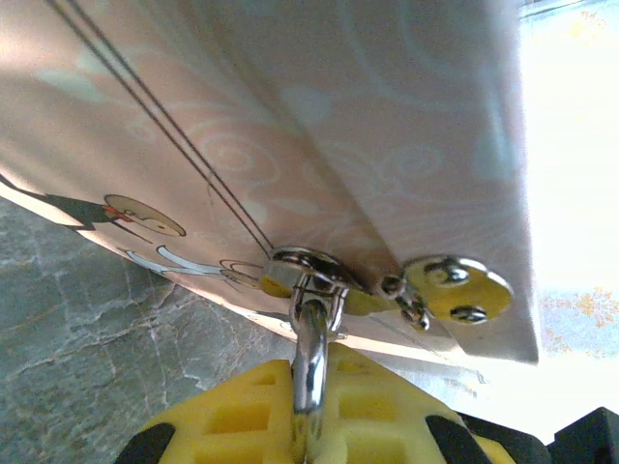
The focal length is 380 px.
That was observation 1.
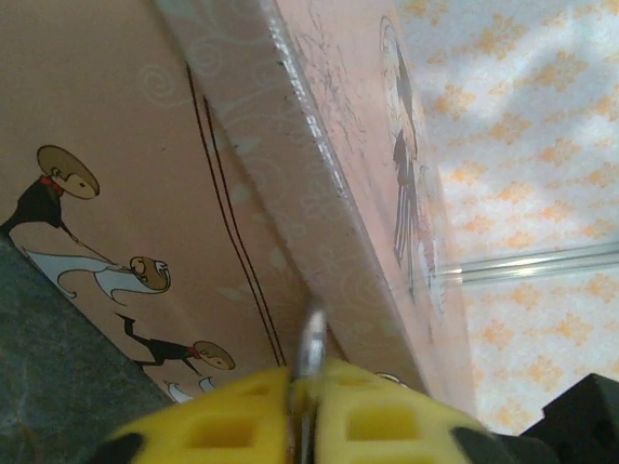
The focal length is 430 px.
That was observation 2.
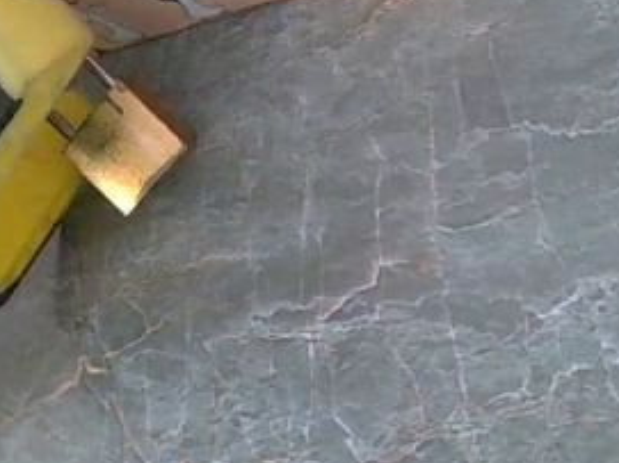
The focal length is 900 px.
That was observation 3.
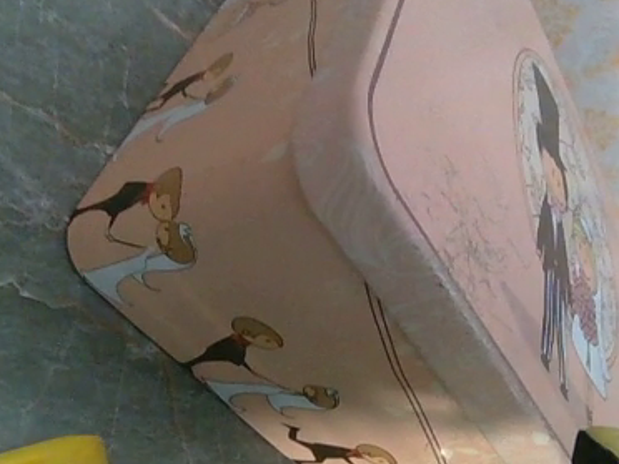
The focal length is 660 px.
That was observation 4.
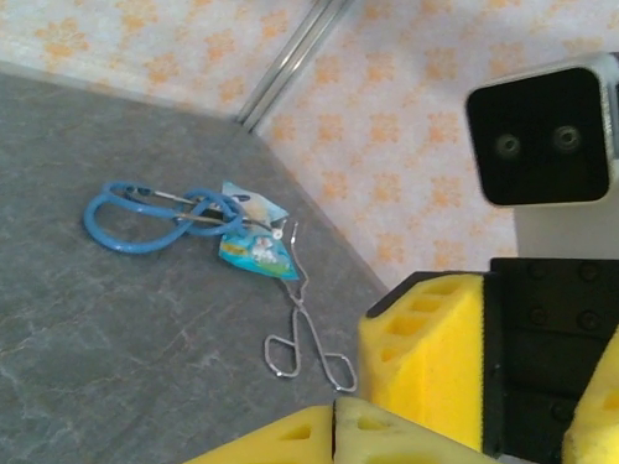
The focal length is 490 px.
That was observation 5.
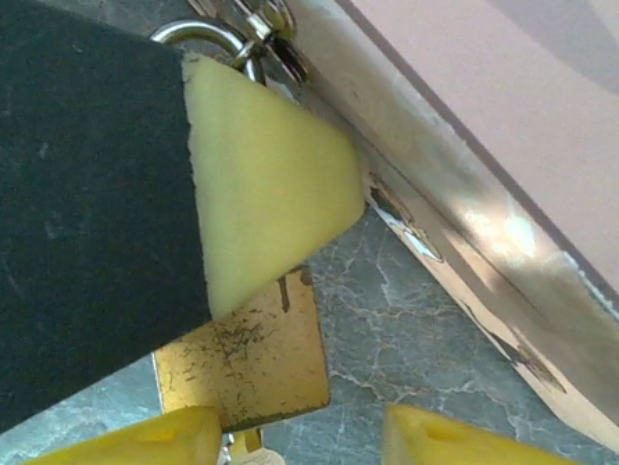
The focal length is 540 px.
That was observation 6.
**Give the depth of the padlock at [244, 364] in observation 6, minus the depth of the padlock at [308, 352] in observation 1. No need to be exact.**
31 millimeters.

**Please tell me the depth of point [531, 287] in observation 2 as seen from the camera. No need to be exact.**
About 821 millimeters.

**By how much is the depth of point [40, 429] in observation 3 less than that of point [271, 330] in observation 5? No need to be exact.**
226 millimeters.

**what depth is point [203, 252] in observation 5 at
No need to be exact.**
About 510 millimeters.

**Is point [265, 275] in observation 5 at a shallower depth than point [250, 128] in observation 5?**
Yes.

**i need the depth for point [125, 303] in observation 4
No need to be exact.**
About 161 millimeters.

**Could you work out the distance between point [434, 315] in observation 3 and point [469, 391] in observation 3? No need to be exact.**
About 17 millimeters.

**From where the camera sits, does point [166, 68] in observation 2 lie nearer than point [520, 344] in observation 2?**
Yes.

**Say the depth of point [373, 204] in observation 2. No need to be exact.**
About 89 millimeters.

